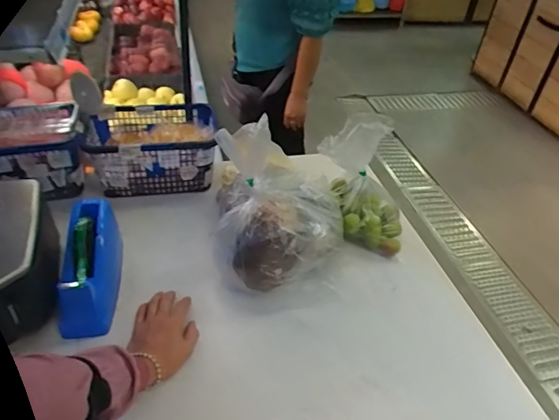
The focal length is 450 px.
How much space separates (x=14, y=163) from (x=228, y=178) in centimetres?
41.5

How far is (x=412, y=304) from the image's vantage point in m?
0.776

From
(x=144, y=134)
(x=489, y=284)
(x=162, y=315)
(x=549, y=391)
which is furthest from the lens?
(x=489, y=284)

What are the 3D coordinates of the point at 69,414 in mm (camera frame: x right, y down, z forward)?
(-206, 199, 441)

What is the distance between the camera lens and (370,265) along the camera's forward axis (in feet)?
2.775

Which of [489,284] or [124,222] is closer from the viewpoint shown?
[124,222]

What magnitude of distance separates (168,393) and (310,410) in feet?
0.657

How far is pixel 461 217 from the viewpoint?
240.5cm

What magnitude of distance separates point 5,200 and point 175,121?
1.405ft

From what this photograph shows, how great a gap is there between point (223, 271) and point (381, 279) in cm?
28.3

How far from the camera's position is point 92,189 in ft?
3.067

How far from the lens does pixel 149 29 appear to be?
233.2 cm

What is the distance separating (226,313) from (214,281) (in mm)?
64

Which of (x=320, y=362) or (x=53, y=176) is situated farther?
(x=53, y=176)

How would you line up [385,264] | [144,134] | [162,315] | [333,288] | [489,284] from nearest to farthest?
[162,315]
[333,288]
[385,264]
[144,134]
[489,284]

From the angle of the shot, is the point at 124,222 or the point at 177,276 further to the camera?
the point at 124,222

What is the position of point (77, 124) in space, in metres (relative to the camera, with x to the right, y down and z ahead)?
(-0.405, -0.172, 0.905)

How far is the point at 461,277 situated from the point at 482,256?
199 mm

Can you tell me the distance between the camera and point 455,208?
2.449m

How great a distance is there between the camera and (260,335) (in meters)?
0.718

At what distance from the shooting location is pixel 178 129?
104.2 cm

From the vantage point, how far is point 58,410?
435mm

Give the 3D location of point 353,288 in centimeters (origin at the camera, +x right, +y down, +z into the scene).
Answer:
(12.8, 13.6, 78.1)
